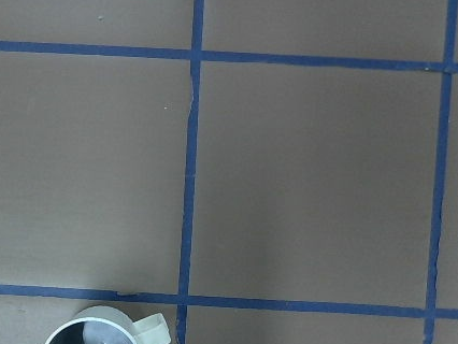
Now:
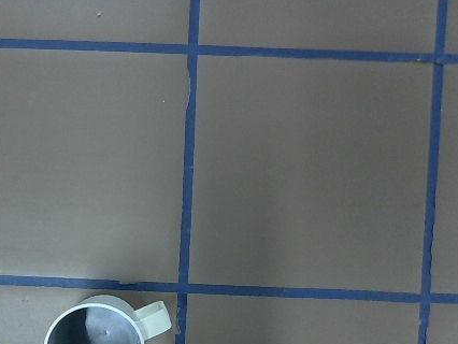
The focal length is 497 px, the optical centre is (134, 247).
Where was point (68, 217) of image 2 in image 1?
[66, 226]
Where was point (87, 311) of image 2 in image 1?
[85, 324]
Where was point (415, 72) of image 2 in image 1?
[423, 81]
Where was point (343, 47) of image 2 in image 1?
[350, 56]
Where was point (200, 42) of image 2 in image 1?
[203, 48]
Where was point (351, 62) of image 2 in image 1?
[357, 71]
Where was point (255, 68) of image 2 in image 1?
[259, 75]
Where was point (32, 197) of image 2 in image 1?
[30, 204]
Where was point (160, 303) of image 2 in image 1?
[159, 316]
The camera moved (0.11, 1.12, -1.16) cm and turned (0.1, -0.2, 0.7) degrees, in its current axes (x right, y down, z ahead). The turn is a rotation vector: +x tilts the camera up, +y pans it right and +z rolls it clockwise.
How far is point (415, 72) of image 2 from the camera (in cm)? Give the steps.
Same point in image 1: (423, 81)
Lens distortion: small
With the camera's turn undone = (423, 81) rotated by (-0.1, 0.2, -0.7) degrees = (423, 78)
Shift in x = 423 - 415 = 8 px, too small to triangulate
Depth ≈ 49.1 cm
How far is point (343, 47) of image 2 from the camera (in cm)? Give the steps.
Same point in image 1: (350, 56)
Lens distortion: small
With the camera's turn undone = (350, 56) rotated by (-0.1, 0.2, -0.7) degrees = (350, 54)
Shift in x = 350 - 343 = 7 px, too small to triangulate
Depth ≈ 49.2 cm
